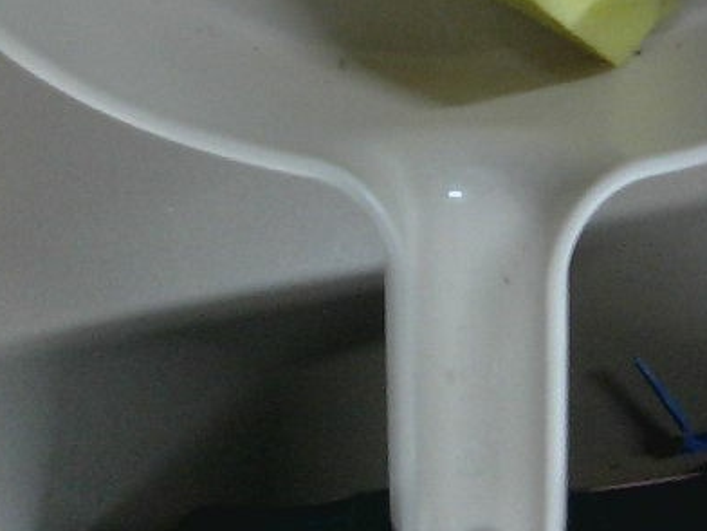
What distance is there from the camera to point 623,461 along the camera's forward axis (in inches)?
9.63

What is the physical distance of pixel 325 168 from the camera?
152mm

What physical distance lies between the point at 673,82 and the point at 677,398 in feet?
0.333

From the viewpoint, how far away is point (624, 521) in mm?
228

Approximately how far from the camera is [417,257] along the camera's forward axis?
14.2cm

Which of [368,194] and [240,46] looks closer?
[368,194]

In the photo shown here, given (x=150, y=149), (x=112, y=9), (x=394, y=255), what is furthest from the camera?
(x=150, y=149)

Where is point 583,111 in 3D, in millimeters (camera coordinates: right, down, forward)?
(49, -33, 174)

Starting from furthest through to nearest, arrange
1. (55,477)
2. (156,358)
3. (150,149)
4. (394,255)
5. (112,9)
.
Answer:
(55,477)
(156,358)
(150,149)
(112,9)
(394,255)

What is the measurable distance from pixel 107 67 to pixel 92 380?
4.73 inches

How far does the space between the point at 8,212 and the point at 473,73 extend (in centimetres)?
13.2

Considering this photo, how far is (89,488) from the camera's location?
0.272 meters

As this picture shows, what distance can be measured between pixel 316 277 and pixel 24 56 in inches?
4.04

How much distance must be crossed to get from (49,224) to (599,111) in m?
0.150

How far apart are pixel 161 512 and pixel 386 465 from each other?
0.075 metres

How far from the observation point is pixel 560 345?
0.469 ft

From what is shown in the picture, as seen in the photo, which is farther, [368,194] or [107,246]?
[107,246]

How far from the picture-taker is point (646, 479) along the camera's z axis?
245 mm

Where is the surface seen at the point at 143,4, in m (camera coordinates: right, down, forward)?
(-0.047, -0.059, 0.192)

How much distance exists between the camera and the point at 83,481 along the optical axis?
27.1cm

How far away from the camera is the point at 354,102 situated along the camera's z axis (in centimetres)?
19.2

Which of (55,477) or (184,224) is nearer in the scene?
(184,224)

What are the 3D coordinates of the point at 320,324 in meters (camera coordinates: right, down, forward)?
(-0.009, 0.017, 0.239)
